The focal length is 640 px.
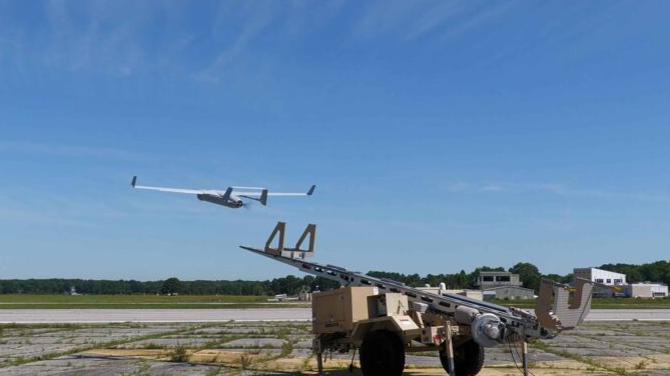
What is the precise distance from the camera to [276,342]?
958 inches

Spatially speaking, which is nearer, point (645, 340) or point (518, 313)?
point (518, 313)

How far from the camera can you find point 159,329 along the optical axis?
32570 millimetres

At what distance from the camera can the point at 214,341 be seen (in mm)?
24616

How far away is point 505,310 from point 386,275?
5.29 m

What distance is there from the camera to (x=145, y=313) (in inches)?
2050

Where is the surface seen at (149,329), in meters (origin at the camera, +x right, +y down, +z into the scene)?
(-9.65, 7.41, 32.74)

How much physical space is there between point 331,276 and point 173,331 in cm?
1751

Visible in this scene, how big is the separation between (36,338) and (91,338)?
2678mm

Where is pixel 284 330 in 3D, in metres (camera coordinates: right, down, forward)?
(-2.46, 7.01, 30.95)

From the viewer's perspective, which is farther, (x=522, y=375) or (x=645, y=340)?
(x=645, y=340)

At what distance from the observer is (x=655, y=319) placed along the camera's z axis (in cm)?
4490

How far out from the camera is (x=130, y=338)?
88.4ft

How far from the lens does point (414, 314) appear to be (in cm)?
1426

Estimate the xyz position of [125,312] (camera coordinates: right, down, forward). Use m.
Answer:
(-17.97, 10.75, 53.93)

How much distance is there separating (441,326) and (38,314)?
46.2 metres

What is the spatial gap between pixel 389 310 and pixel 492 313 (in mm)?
2155

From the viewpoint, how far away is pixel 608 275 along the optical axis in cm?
2450

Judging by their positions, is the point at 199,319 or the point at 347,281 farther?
the point at 199,319

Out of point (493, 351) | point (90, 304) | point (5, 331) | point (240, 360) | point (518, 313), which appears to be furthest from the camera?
point (90, 304)

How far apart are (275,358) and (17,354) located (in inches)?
348

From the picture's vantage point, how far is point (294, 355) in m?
20.1

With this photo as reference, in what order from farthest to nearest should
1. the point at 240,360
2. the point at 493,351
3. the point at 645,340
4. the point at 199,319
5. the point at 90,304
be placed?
the point at 90,304 → the point at 199,319 → the point at 645,340 → the point at 493,351 → the point at 240,360
